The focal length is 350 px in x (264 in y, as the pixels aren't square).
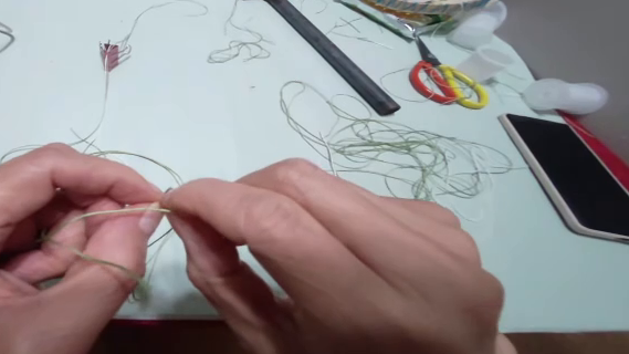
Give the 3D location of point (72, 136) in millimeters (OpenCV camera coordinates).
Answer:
(-194, -35, 248)

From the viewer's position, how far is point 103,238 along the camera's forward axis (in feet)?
0.325

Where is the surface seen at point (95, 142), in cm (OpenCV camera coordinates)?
(-17.5, -2.9, 25.6)

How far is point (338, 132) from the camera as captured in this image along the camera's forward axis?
1.238 ft

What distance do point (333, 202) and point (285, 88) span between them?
0.313 m

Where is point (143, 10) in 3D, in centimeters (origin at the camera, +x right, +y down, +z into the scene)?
(-19.9, -27.4, 35.9)

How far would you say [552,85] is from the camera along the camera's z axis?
1.714ft

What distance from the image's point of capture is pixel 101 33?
31.2 cm

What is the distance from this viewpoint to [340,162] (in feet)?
1.173

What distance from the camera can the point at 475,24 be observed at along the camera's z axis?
1.835 ft

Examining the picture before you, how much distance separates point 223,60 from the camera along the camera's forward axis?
367 mm

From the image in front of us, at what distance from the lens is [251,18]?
0.431 m

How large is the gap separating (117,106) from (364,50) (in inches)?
13.75

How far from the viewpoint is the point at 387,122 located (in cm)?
41.8

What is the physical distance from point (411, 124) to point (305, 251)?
0.369 meters

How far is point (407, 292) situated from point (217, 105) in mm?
276
